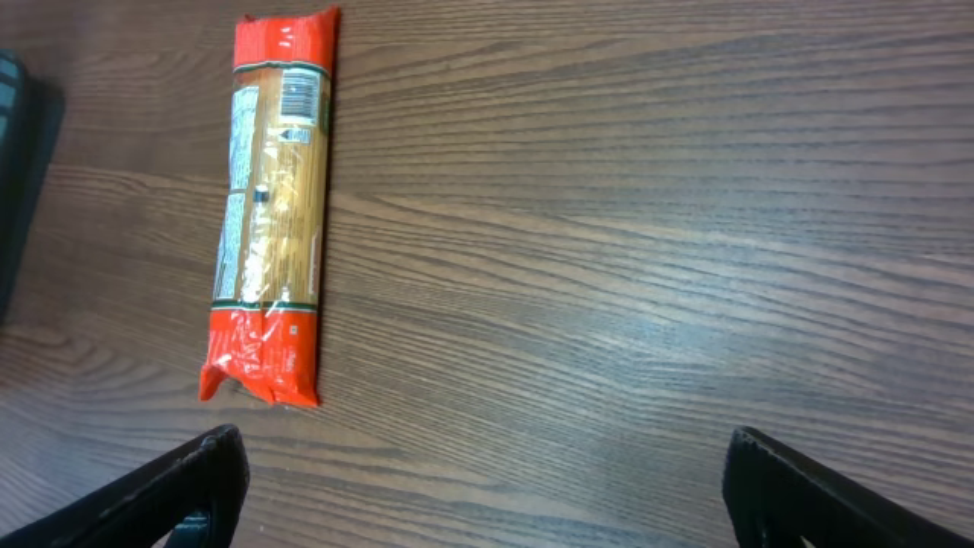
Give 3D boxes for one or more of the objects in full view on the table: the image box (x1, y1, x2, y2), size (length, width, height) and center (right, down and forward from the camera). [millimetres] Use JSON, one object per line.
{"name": "red spaghetti package", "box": [199, 8, 338, 406], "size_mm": [293, 78, 45], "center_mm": [-152, -58, 360]}

